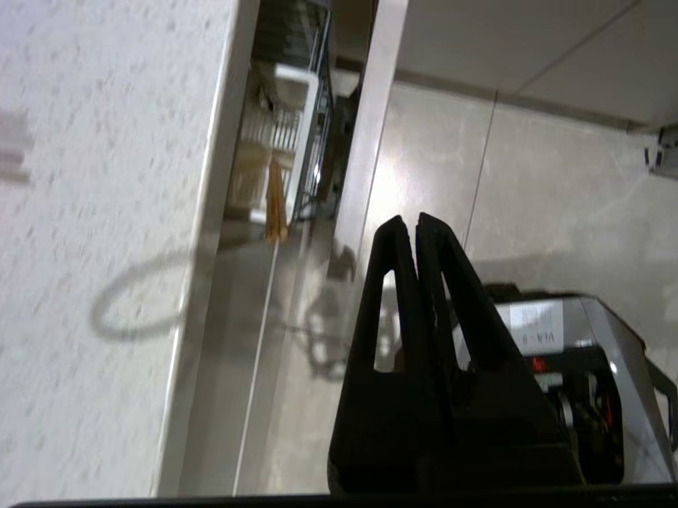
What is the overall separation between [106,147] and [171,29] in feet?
0.230

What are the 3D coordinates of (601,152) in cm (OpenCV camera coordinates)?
(63.0, -24.5, 106.2)

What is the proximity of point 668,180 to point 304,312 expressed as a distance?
37.17 inches

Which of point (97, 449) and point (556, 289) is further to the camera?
point (556, 289)

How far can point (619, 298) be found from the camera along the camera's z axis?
43.24 inches

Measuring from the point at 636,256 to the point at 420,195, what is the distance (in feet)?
1.854

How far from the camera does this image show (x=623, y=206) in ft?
3.524

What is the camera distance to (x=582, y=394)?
941 millimetres

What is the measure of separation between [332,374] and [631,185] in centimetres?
86.3

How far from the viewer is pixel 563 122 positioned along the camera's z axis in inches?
41.32

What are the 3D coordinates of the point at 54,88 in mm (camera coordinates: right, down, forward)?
(-148, -86, 250)

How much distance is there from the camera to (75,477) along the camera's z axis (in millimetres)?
256

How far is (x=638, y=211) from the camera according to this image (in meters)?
1.074

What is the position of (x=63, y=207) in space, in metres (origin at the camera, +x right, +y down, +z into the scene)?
(-0.145, -0.024, 0.252)

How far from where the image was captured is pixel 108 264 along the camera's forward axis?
0.252m

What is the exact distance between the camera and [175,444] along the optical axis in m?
0.267

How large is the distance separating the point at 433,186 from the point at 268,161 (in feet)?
1.961

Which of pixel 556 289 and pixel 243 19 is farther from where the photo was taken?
pixel 556 289

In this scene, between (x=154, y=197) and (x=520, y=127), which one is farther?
(x=520, y=127)

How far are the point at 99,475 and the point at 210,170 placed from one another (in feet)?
0.577

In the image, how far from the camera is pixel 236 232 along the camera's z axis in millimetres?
483
